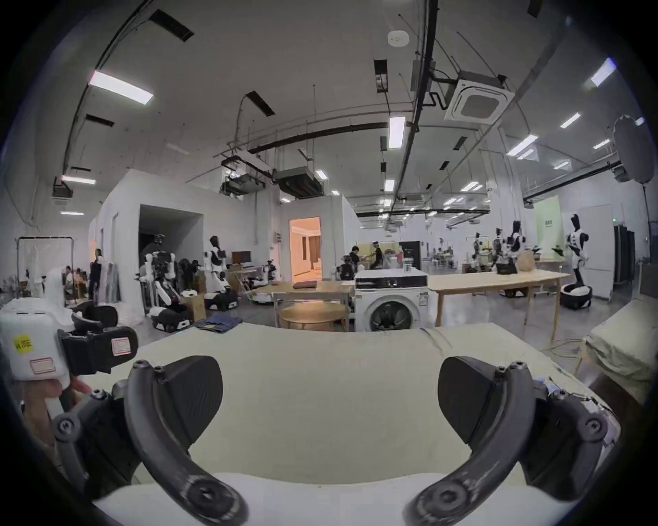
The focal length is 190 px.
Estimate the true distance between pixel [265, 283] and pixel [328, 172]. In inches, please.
approximately 266.3in

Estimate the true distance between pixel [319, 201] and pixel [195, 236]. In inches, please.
approximately 164.9in

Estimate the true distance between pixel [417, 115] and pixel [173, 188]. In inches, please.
approximately 219.5in

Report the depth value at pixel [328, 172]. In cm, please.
approximately 860.8cm

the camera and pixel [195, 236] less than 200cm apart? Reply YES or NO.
NO

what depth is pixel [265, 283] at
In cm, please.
approximately 393.8cm

